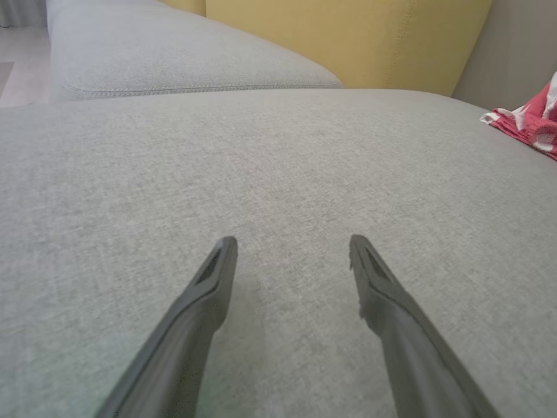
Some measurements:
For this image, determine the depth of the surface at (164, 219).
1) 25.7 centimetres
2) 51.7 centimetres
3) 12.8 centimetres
3) 12.8 centimetres
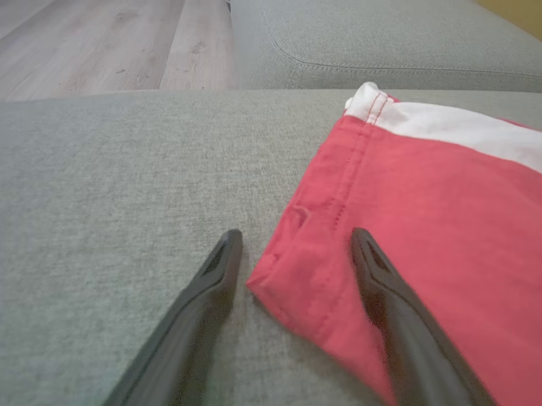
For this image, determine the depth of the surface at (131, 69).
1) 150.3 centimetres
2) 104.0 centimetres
2) 104.0 centimetres
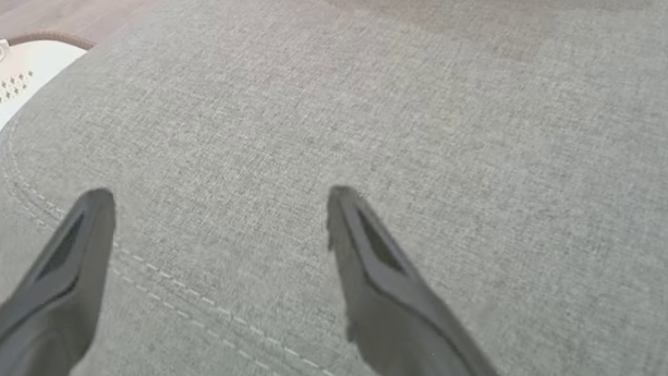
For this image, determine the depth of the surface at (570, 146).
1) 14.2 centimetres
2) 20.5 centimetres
2) 20.5 centimetres
